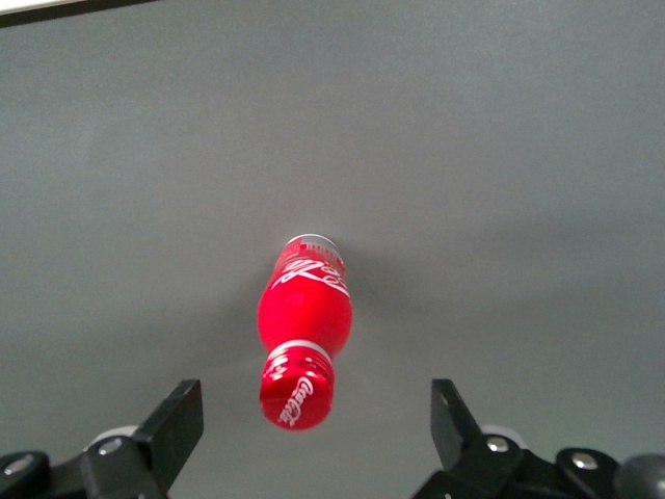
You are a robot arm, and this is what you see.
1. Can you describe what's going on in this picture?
A red Coca-Cola bottle with white lettering sits on a plain grey surface. Black gripper parts with metal screws reach in from the bottom of the view, and nothing is being held.
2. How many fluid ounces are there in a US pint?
There are 16 US fluid ounces in a US pint.
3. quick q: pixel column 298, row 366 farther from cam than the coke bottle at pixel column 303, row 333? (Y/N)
N
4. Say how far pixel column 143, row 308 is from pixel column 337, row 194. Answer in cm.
18.2 cm
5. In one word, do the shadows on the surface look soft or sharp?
Soft
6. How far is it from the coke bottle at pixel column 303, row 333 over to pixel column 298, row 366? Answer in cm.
Around 2.6 cm, point to point.
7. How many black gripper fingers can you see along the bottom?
There are two black gripper fingers.
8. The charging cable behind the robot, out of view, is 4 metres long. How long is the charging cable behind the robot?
4 metres
